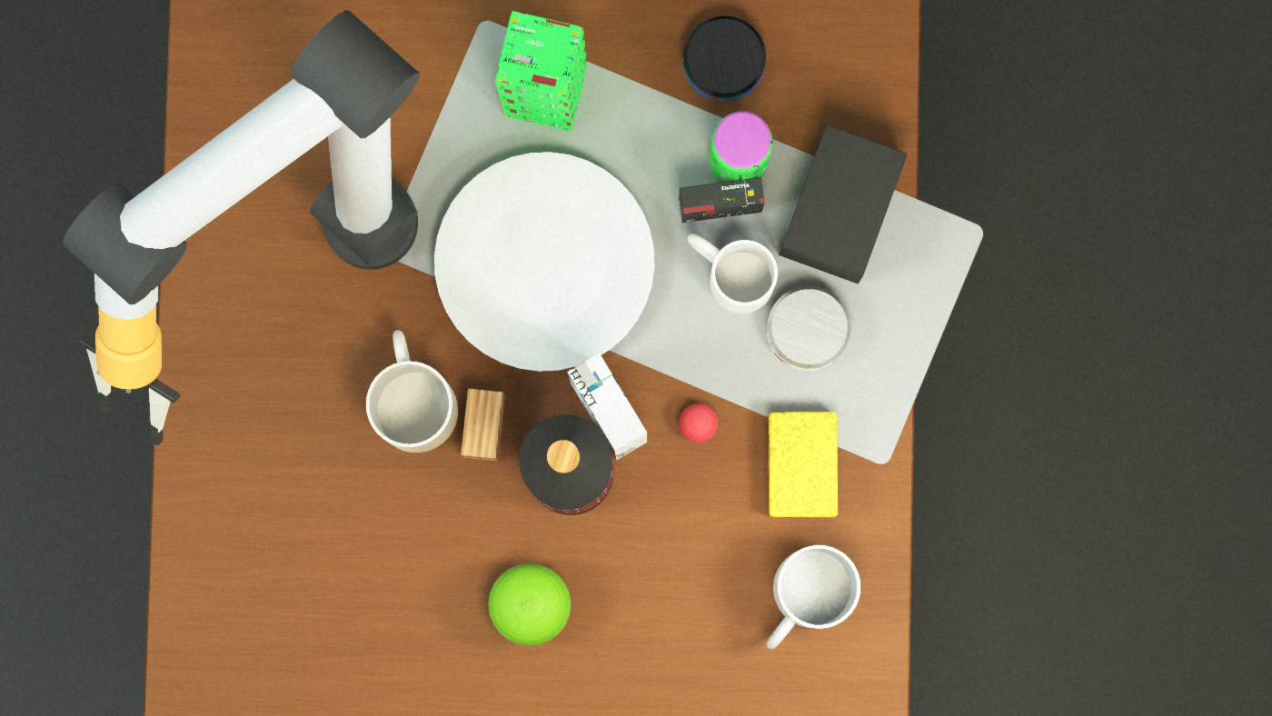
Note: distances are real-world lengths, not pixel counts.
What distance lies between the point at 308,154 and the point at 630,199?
1.106ft

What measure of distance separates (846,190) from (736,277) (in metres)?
0.154

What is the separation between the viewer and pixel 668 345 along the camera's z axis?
3242 millimetres

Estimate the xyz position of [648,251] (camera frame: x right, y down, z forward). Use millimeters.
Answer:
(13, -109, 3228)

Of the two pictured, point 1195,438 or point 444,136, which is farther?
point 1195,438

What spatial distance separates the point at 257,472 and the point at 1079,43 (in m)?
1.451

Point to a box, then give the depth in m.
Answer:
(541, 71), 3.045 m

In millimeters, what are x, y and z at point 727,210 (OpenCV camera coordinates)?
(93, -150, 3199)

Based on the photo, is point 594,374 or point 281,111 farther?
point 594,374

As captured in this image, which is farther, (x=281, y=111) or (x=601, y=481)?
(x=601, y=481)

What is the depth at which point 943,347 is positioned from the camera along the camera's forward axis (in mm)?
4134

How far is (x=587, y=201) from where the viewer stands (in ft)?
10.651

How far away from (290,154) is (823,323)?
29.32 inches

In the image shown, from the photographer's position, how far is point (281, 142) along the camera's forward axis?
264.7 centimetres

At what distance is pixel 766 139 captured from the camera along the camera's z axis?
3116 millimetres

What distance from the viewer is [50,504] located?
13.516ft

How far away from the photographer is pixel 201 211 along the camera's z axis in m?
2.702

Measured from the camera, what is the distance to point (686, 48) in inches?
127.38
